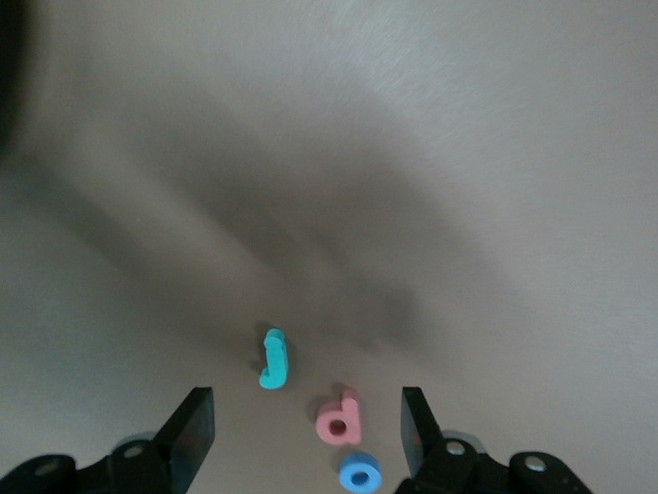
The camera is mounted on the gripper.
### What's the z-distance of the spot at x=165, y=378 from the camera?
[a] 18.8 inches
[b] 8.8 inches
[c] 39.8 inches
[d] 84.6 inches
b

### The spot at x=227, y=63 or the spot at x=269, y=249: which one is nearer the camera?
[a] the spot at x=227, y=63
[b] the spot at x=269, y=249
a

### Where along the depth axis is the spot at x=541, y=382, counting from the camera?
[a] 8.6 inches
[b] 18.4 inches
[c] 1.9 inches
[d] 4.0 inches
a

